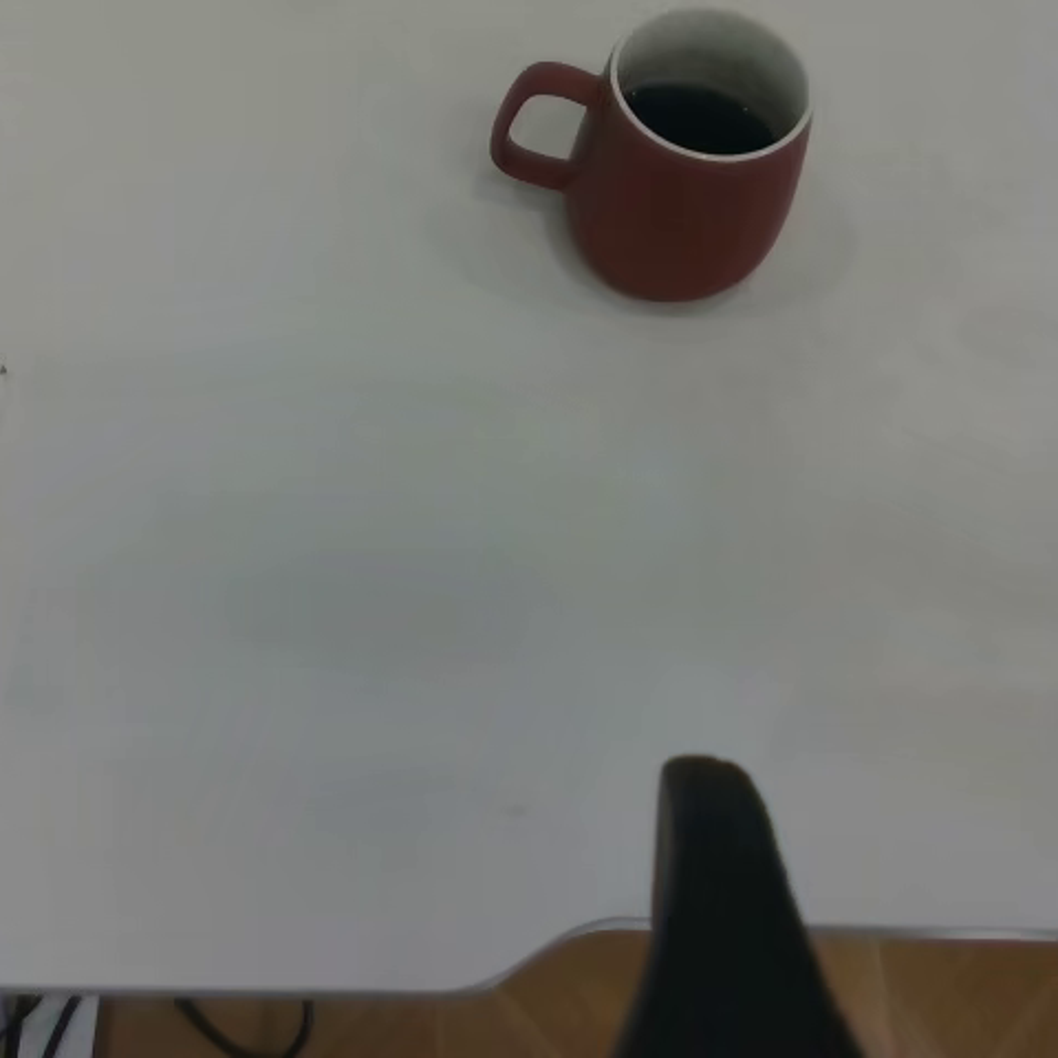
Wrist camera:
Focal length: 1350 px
Estimate the camera's range to the cup @ (686, 197). Give it in mm.

521

is the cup @ (686, 197) thinner than 200mm across

yes

